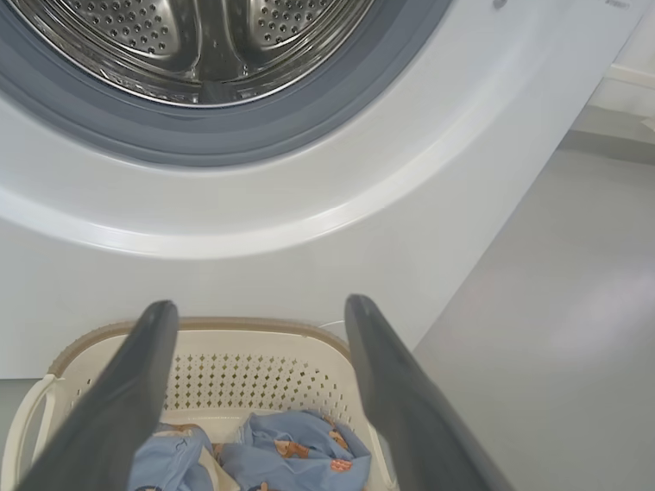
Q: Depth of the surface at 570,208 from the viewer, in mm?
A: It's about 1144 millimetres away.
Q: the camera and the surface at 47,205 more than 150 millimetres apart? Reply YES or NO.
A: YES
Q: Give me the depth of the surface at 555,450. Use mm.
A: Around 584 millimetres.
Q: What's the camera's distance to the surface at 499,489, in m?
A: Close to 0.060 metres.
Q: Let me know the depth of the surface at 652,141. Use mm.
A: Close to 1533 millimetres.
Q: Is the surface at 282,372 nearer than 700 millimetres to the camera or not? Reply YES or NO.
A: YES
